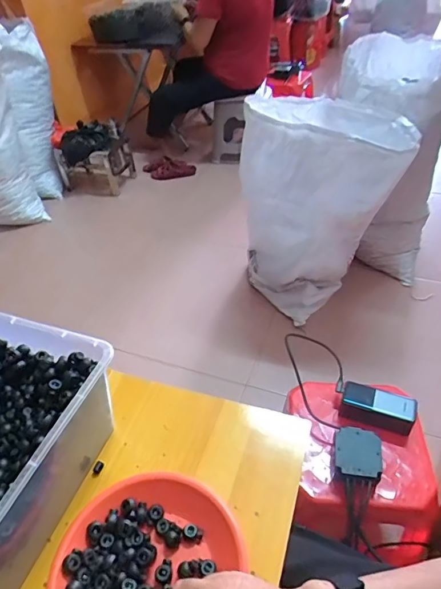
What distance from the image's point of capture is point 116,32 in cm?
163.9

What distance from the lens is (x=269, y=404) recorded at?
1.133m

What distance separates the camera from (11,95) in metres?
1.463

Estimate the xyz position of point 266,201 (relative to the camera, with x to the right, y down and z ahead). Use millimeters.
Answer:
(120, -241, 1124)

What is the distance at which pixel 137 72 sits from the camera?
1802 millimetres

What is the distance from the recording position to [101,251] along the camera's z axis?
186.5 cm

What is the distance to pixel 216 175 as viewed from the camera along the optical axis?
1.814 metres

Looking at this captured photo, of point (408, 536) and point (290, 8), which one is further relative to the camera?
point (290, 8)

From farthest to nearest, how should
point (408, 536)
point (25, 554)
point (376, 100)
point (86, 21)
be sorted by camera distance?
point (86, 21)
point (376, 100)
point (408, 536)
point (25, 554)

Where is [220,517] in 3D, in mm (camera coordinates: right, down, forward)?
(0, 249, 482)

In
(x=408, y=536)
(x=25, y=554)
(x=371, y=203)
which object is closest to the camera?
(x=25, y=554)

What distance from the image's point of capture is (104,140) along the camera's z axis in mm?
1655

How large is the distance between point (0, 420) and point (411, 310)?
1.175 meters

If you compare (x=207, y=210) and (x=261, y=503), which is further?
(x=207, y=210)

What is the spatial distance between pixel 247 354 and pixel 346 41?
1.460 m

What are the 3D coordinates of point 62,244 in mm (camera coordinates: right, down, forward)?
(-648, -205, 1773)

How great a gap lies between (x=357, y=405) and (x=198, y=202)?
4.145 feet

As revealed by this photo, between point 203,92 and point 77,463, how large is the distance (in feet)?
5.275

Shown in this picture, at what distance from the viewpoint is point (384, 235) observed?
1.361 m

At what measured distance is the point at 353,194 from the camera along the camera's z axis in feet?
3.603

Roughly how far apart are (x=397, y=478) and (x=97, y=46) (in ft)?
5.906

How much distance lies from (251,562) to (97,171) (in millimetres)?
1739

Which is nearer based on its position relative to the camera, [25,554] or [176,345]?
[25,554]
